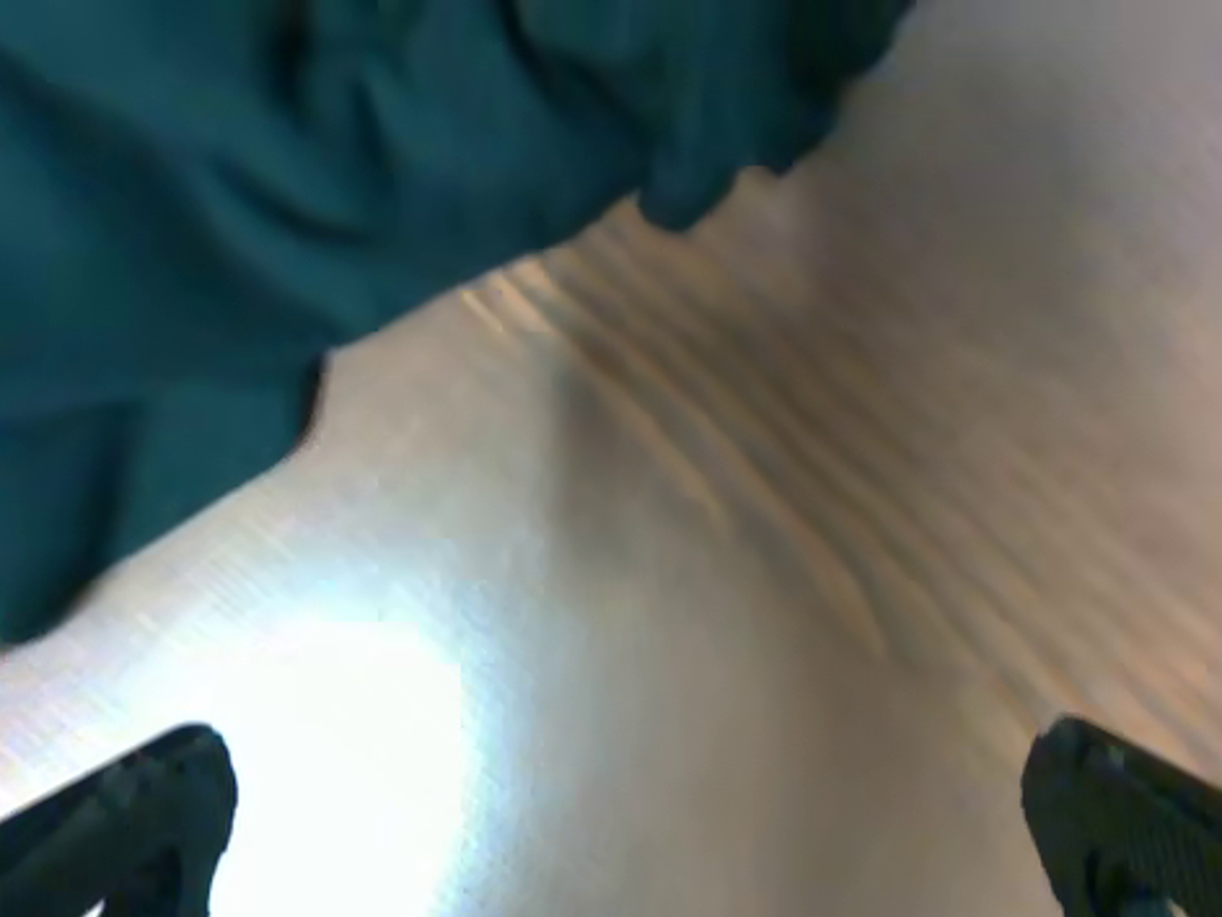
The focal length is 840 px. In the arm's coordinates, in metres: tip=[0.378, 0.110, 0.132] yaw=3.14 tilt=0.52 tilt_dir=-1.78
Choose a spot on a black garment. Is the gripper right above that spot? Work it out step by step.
Black garment: pixel (174, 185)
Going straight down, the gripper lands at: (570, 614)
Error right in the image ≈ -0.098 m
Error up in the image ≈ 0.106 m
Image right, in the arm's axes = (cos(yaw), sin(yaw)) = (cos(3.14), sin(3.14)) = (-1.000, 0.002)
Image up, in the arm's axes = (-sin(yaw), cos(yaw)) = (-0.002, -1.000)
Move = error right × image right + error up × image up = -0.098 × (-1.000, 0.002) + 0.106 × (-0.002, -1.000) = (0.098, -0.106) m
New position = tip + move = (0.378, 0.110) + (0.098, -0.106) = (0.476, 0.004) m
Length of the move = √(0.098² + (-0.106)²) = 0.144 m
Lined up (within 0.02 m)? 0.144 ≥ 0.02, so no
